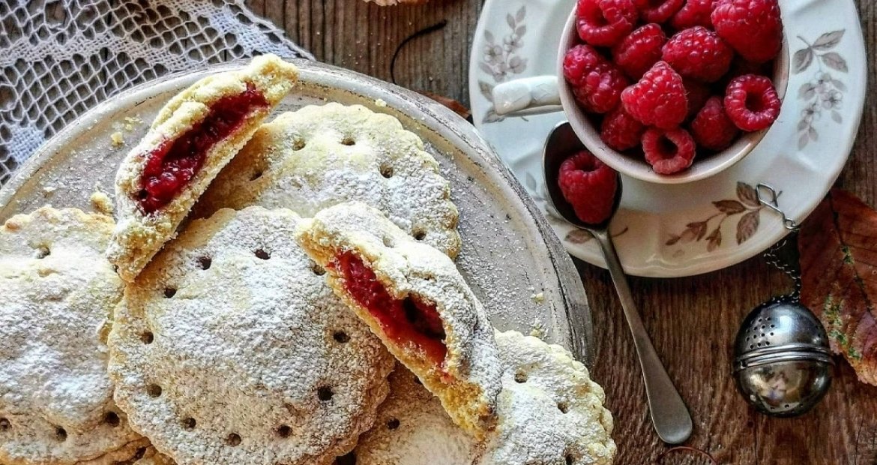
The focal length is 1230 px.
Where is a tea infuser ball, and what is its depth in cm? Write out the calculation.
Position in the image: (782, 340)
Opposite edges: (772, 187), (784, 416)
Size in the image = sqrt((784 - 772)**2 + (416 - 187)**2) = 229 px
Physical size ~ 9.0 cm
Depth = focal length * physical size / size in the image = 1230 * 9.0 / 229 = 48.3 cm
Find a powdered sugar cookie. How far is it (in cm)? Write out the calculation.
Position in the image: (342, 171)
Opposite edges: (228, 163), (447, 187)
Size in the image = sqrt((447 - 228)**2 + (187 - 163)**2) = 220 px
Physical size ~ 7.6 cm
Depth = focal length * physical size / size in the image = 1230 * 7.6 / 220 = 42.5 cm
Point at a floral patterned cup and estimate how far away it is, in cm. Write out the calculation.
Position in the image: (590, 134)
Opposite edges: (493, 92), (756, 142)
Size in the image = sqrt((756 - 493)**2 + (142 - 92)**2) = 268 px
Physical size ~ 9.8 cm
Depth = focal length * physical size / size in the image = 1230 * 9.8 / 268 = 45.0 cm
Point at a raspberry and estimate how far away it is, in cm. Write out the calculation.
Position in the image: (588, 187)
Opposite edges: (574, 154), (603, 221)
Size in the image = sqrt((603 - 574)**2 + (221 - 154)**2) = 73 px
Physical size ~ 2.8 cm
Depth = focal length * physical size / size in the image = 1230 * 2.8 / 73 = 47.2 cm
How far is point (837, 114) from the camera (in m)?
0.48
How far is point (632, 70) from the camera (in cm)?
43.8
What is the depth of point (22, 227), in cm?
42.7
